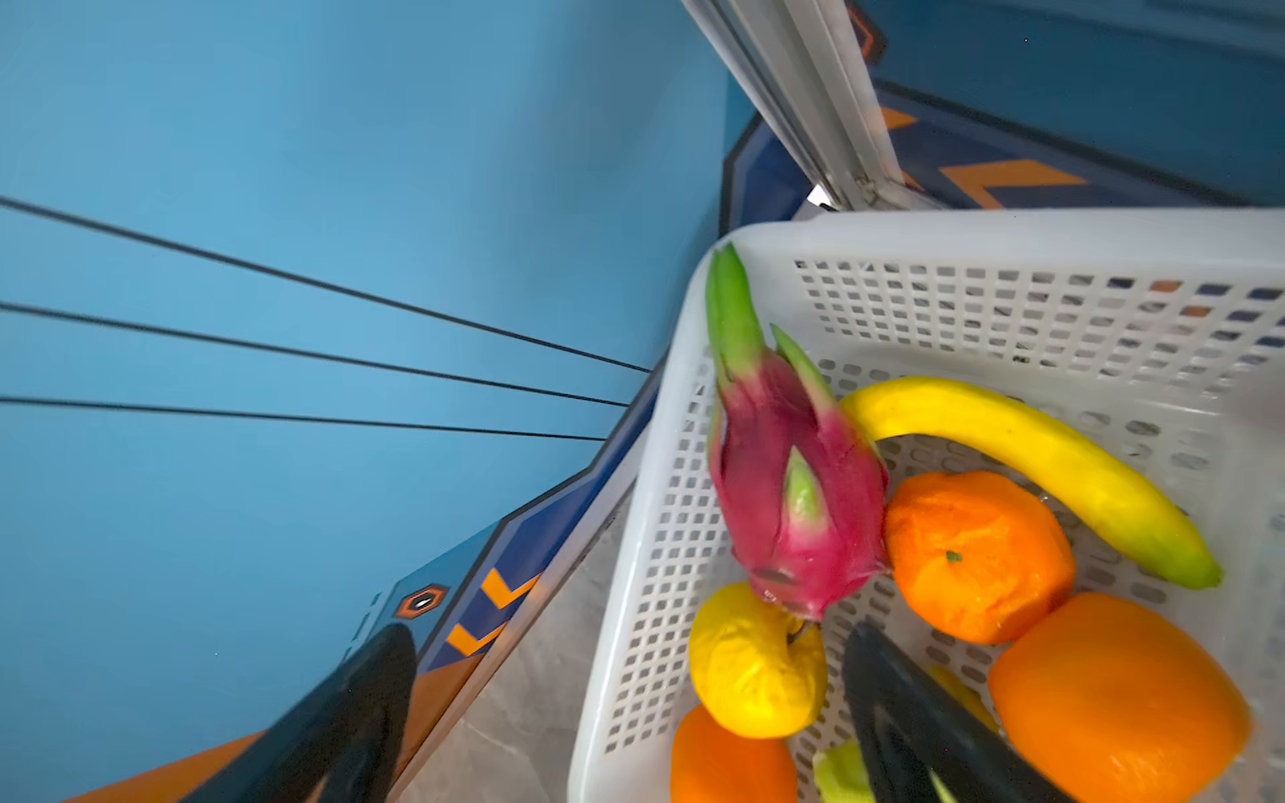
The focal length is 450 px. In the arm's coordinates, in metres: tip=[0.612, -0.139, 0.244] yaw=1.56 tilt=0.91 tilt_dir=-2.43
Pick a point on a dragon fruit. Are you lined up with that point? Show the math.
Dragon fruit: at (785, 487)
Where the gripper would land, going straight down: (829, 548)
Error right in the picture ≈ -0.012 m
Error up in the picture ≈ 0.026 m
Picture right, in the arm's axes = (cos(yaw), sin(yaw)) = (cos(1.56), sin(1.56)) = (0.011, 1.000)
Picture up, in the arm's axes = (-sin(yaw), cos(yaw)) = (-1.000, 0.011)
Move = error right × picture right + error up × picture up = -0.012 × (0.011, 1.000) + 0.026 × (-1.000, 0.011) = (-0.026, -0.012) m
Target = tip + move = (0.612, -0.139) + (-0.026, -0.012) = (0.586, -0.151) m
Length of the move = √((-0.026)² + (-0.012)²) = 0.029 m
Lined up (within 0.02 m)? 0.029 ≥ 0.02, so no
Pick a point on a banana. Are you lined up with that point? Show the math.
Banana: at (1029, 459)
Where the gripper would land, going straight down: (829, 548)
Error right in the picture ≈ 0.074 m
Error up in the picture ≈ 0.037 m
Picture right, in the arm's axes = (cos(yaw), sin(yaw)) = (cos(1.56), sin(1.56)) = (0.011, 1.000)
Picture up, in the arm's axes = (-sin(yaw), cos(yaw)) = (-1.000, 0.011)
Move = error right × picture right + error up × picture up = 0.074 × (0.011, 1.000) + 0.037 × (-1.000, 0.011) = (-0.036, 0.074) m
Target = tip + move = (0.612, -0.139) + (-0.036, 0.074) = (0.576, -0.065) m
Length of the move = √((-0.036)² + 0.074²) = 0.082 m
Lined up (within 0.02 m)? 0.082 ≥ 0.02, so no
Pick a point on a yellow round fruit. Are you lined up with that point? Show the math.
Yellow round fruit: at (755, 668)
Where the gripper would land, going straight down: (829, 548)
Error right in the picture ≈ -0.047 m
Error up in the picture ≈ -0.064 m
Picture right, in the arm's axes = (cos(yaw), sin(yaw)) = (cos(1.56), sin(1.56)) = (0.011, 1.000)
Picture up, in the arm's axes = (-sin(yaw), cos(yaw)) = (-1.000, 0.011)
Move = error right × picture right + error up × picture up = -0.047 × (0.011, 1.000) + (-0.064) × (-1.000, 0.011) = (0.063, -0.048) m
Target = tip + move = (0.612, -0.139) + (0.063, -0.048) = (0.675, -0.187) m
Length of the move = √(0.063² + (-0.048)²) = 0.079 m
Lined up (within 0.02 m)? 0.079 ≥ 0.02, so no
